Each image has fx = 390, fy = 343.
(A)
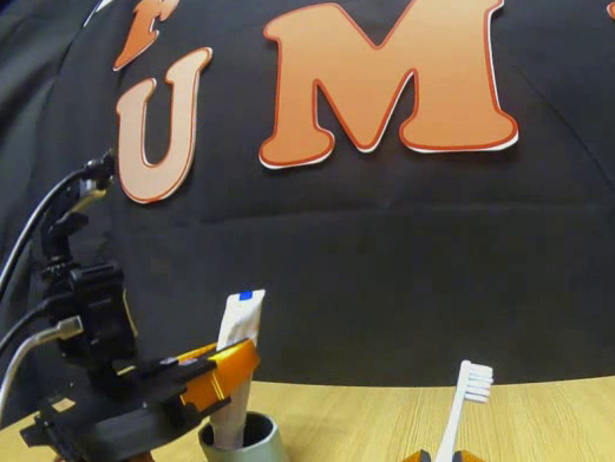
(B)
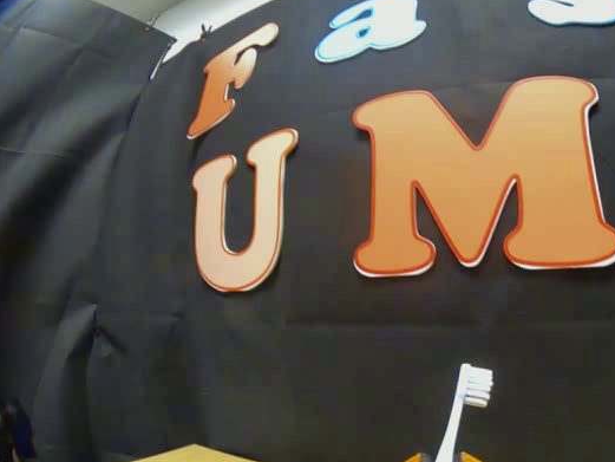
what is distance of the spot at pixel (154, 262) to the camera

0.838 metres.

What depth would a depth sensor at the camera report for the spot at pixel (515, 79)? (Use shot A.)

0.396 metres.

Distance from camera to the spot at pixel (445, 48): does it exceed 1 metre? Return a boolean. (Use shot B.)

false

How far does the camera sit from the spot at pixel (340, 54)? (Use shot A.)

It's about 0.498 metres away.

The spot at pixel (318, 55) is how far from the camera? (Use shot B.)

Maybe 0.686 metres.

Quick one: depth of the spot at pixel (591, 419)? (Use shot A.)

Around 0.279 metres.

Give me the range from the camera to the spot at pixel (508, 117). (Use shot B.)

That's 0.441 metres.

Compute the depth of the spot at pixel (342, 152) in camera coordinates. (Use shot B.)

About 0.591 metres from the camera.

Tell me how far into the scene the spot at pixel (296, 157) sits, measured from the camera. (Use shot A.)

0.543 metres, roughly.

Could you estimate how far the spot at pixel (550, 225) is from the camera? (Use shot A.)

It's roughly 0.395 metres from the lens.

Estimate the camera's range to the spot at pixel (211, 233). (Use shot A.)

I'd estimate 0.630 metres.

